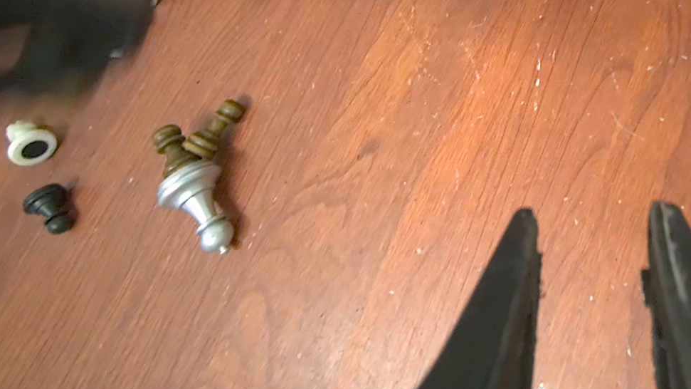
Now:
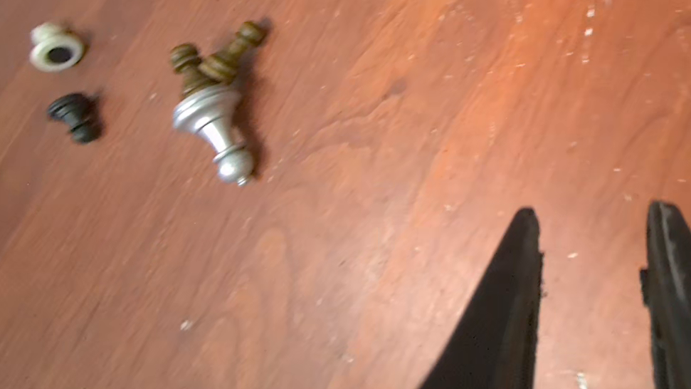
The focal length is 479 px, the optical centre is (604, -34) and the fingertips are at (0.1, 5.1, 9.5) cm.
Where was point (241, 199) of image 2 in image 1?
[221, 268]
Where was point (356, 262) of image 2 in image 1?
[334, 313]
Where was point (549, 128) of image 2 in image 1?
[506, 169]
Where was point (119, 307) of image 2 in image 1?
out of view
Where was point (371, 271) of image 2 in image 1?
[349, 320]
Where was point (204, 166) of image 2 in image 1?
[183, 241]
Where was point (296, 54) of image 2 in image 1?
[274, 127]
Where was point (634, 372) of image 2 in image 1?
[587, 378]
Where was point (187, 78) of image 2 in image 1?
[170, 157]
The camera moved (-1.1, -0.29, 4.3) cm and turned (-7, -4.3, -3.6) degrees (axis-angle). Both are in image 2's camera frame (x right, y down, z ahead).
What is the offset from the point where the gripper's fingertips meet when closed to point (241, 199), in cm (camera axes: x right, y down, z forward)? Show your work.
Match in image 1: (221, 268)
Lens distortion: small
With the camera's turn undone = (221, 268) rotated by (7, 4.3, 3.6) degrees = (283, 158)
Disparity in x = 283 - 241 = 42 px
Pixels from centre = 283 - 604 = -321 px
Depth = (focal length · move right - pixels from centre · move ahead) / disparity = (479 · (-1.1) - (-321) · 4.3) / 42 = (-526.9 - (-1380.3)) / 42 = 853.4 / 42 = 20.3 cm
Right of the camera ≈ -15.4 cm
Down from the camera ≈ 9.2 cm
From the fingertips = (right, down, depth) - fingertips = (-15.4, 9.2, 20.3) - (0.1, 5.1, 9.5) = (-15.5, 4.1, 10.8) cm
Between the fingers? no
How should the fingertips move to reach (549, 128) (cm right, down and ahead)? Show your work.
Match in image 1: (506, 169)
Lens distortion: small, but non-square pixels can throw off triangulation
Estimated depth ≈ 19.1 cm
Right of the camera ≈ -2.2 cm
Down from the camera ≈ 6.0 cm
From the fingertips = (right, down, depth) - fingertips = (-2.2, 6.0, 19.1) - (0.1, 5.1, 9.5) = (-2.3, 0.9, 9.6) cm
Between the fingers? no
